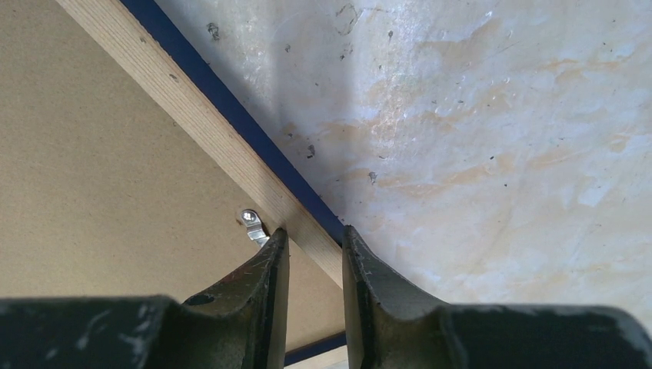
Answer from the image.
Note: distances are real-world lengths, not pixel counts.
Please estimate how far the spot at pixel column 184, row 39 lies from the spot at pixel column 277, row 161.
Around 0.052 meters.

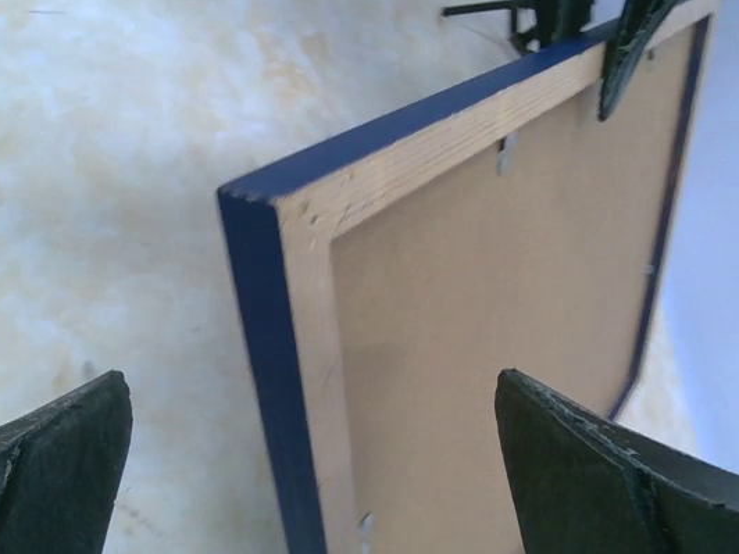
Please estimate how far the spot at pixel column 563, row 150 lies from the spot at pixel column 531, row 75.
Around 0.063 meters.

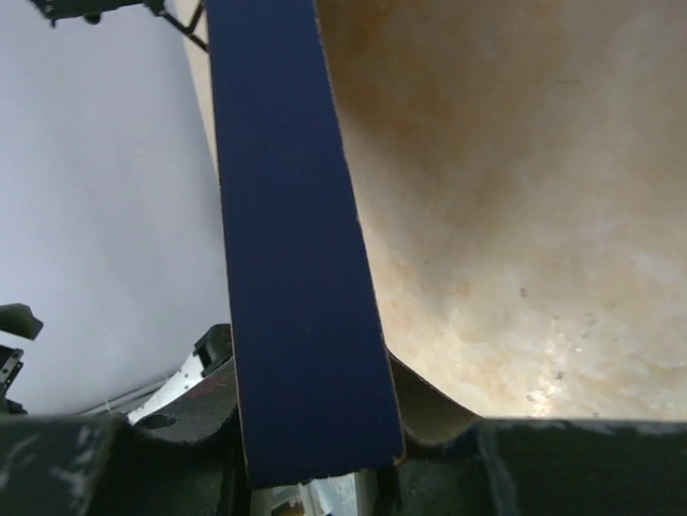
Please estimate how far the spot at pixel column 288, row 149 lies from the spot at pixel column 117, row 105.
Around 0.874 meters.

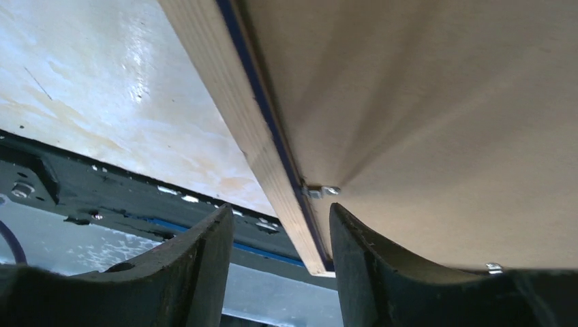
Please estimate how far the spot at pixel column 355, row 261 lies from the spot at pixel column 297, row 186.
Around 0.073 meters.

